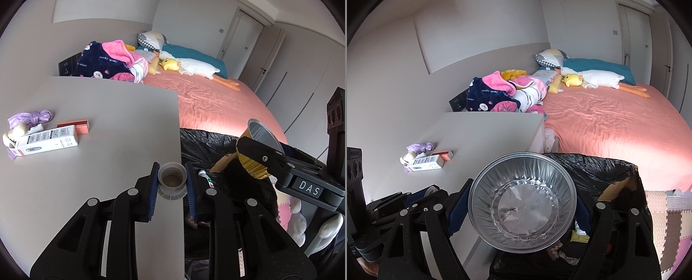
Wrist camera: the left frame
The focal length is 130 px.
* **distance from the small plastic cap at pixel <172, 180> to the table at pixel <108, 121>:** 19.7 cm
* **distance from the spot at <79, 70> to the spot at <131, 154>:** 49.8 cm
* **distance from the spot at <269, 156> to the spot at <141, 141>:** 20.0 cm
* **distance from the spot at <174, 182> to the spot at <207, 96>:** 113.5 cm
